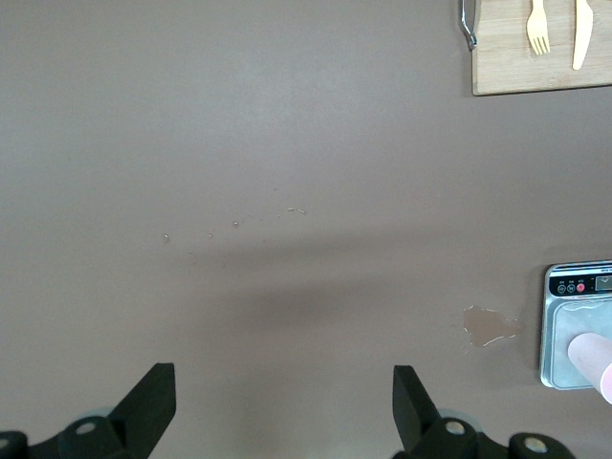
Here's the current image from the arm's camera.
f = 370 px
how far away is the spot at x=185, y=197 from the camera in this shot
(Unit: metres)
Looks like 0.537 metres.

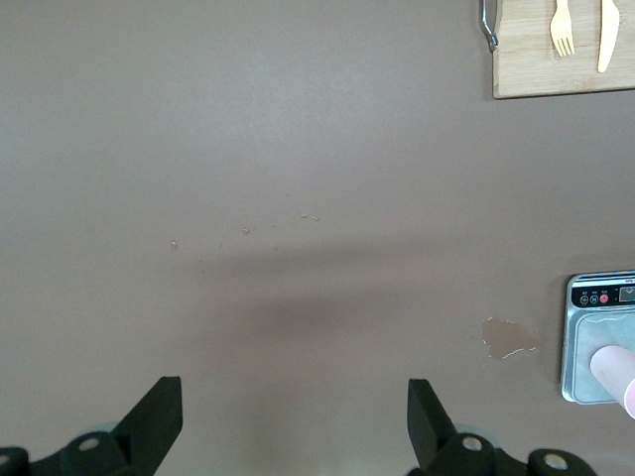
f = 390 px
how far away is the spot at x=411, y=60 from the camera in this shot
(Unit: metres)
Looks like 0.506 metres.

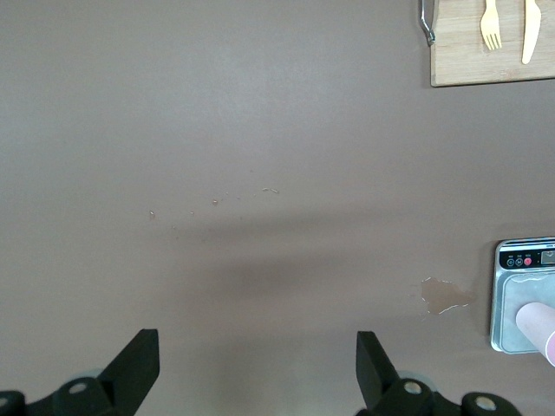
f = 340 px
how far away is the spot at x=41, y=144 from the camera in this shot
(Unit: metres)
Looks like 0.520 metres.

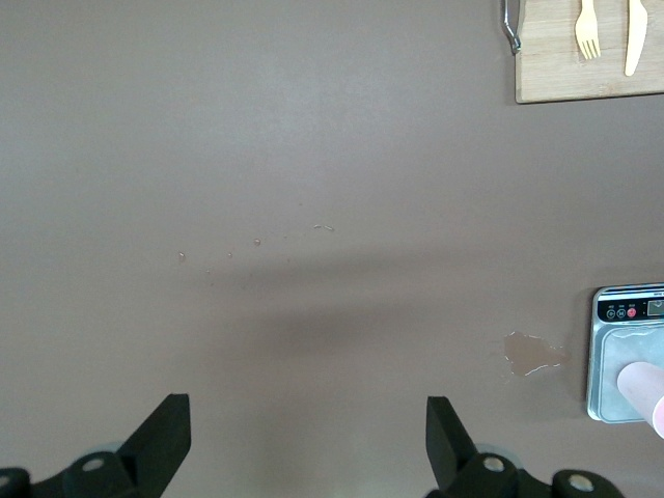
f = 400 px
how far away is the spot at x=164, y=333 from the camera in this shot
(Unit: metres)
Looks like 0.566 metres.

